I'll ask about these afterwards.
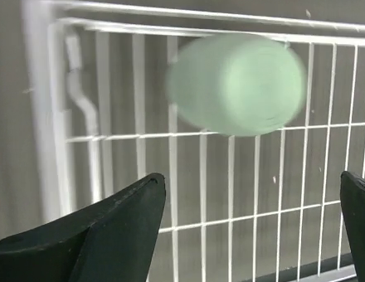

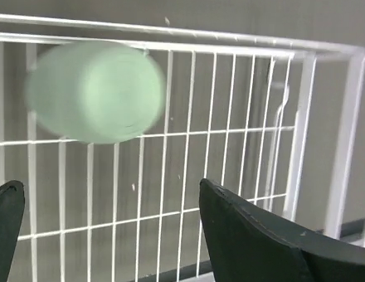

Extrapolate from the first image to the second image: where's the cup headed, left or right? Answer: left
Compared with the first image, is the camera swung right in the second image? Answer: yes
